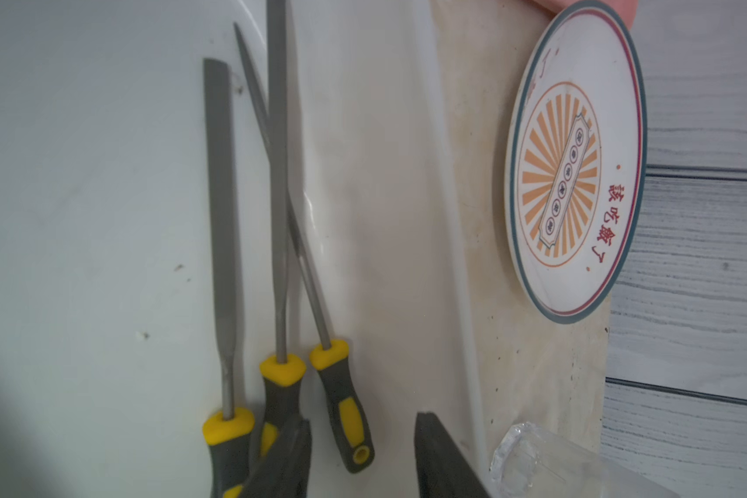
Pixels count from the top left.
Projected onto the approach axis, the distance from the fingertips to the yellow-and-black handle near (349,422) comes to 17 millimeters.
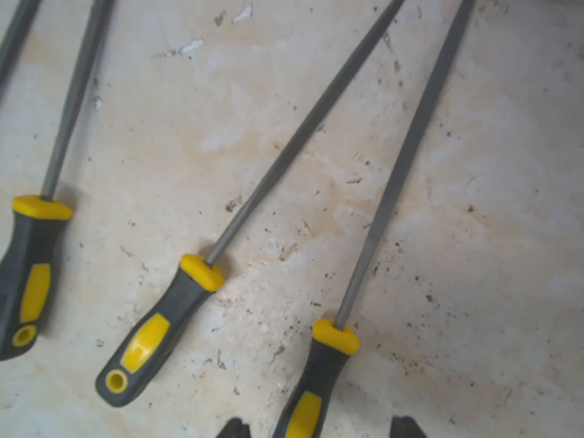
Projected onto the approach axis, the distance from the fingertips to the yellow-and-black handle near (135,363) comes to 20 millimeters.
